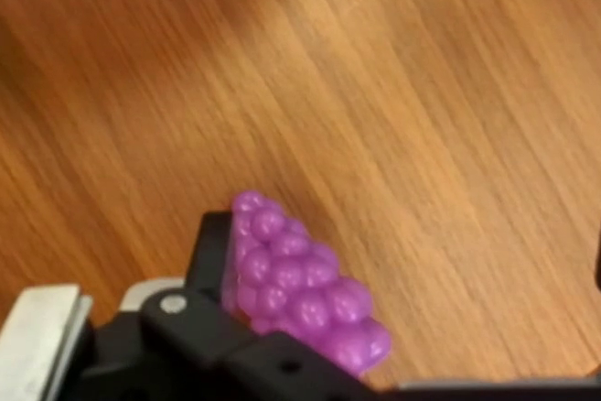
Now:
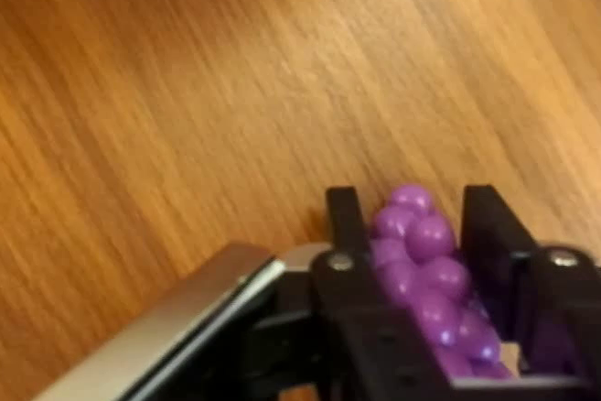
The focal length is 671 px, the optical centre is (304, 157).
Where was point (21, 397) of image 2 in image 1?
hidden
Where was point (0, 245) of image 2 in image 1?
[8, 255]
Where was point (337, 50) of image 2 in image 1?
[257, 101]
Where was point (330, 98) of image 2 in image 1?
[253, 137]
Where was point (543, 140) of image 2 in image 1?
[409, 164]
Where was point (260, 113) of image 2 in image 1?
[200, 150]
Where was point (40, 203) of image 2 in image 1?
[37, 223]
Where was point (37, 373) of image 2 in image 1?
hidden
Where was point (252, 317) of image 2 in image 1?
on the gripper
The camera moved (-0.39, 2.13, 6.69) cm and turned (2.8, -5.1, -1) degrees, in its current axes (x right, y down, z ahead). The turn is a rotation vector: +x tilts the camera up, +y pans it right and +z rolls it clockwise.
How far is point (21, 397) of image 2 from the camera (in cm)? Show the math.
Match in image 1: hidden, so can't triangulate
Depth ≈ 16.9 cm
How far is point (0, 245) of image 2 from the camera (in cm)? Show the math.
Match in image 1: (8, 255)
Lens distortion: small
Without the rotation = (8, 255) rotated by (-2.8, 5.1, 1) degrees = (73, 280)
Shift in x = 73 − 0 = 73 px
Pixels from centre = 73 − 304 = -231 px
Depth = (focal length × move right − pixels from centre × move ahead) / shift = (671 × (-0.39) − (-231) × 6.69) / 73 = (-261.69 − (-1545.39)) / 73 = 1283.7 / 73 = 17.6 cm
